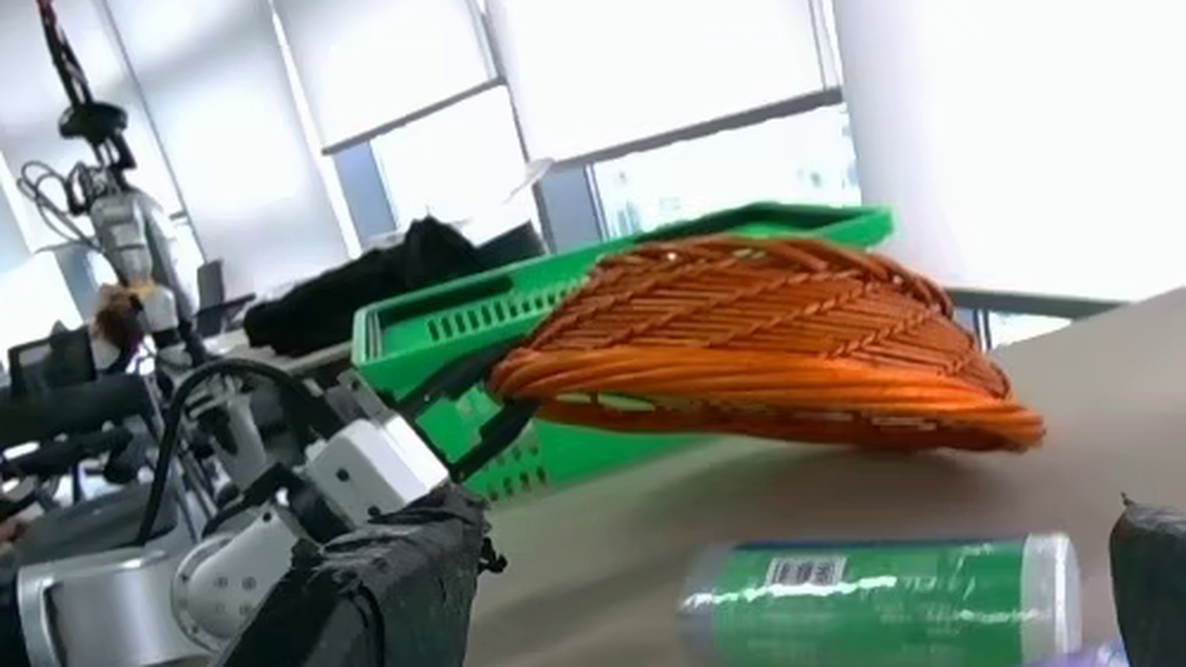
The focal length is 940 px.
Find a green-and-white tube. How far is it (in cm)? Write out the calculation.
Pixel: (847, 615)
Opposite edges: (682, 620), (1078, 610)
Size in pixels = √((1078 − 682)² + (620 − 610)²) = 396 px
True size ≈ 13.9 cm
Depth = focal length × true size / size in pixels = 940 × 13.9 / 396 = 33.0 cm
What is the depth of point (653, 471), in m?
0.614
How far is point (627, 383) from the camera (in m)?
0.412
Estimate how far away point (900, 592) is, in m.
0.321
